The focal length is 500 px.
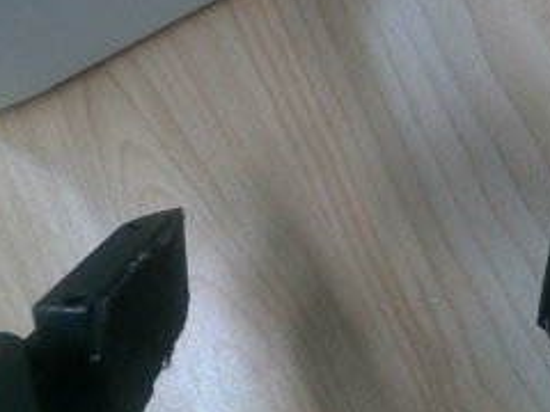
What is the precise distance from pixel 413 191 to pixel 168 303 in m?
0.085

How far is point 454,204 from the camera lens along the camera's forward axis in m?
0.146

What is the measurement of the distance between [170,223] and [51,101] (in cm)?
8.6

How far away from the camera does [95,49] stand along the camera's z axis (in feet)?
0.478

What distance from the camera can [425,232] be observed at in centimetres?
14.6

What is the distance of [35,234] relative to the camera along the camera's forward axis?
6.05 inches

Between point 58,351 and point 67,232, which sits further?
point 67,232

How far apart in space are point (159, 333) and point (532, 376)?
11.3cm

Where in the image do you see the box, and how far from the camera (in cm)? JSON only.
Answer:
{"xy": [3, 14], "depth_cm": 11.5}

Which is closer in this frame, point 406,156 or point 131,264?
point 131,264

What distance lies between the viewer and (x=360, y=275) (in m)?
0.146

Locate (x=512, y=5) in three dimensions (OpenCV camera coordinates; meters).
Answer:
(0.074, -0.063, 0.151)

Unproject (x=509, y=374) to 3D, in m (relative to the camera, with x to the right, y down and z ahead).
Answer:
(0.069, 0.050, 0.140)

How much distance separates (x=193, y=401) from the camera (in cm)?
14.5

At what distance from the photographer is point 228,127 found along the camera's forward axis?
15.3 centimetres

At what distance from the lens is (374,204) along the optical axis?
148mm

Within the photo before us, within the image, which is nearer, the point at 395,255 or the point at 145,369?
the point at 145,369

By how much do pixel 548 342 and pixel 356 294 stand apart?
2.33 inches
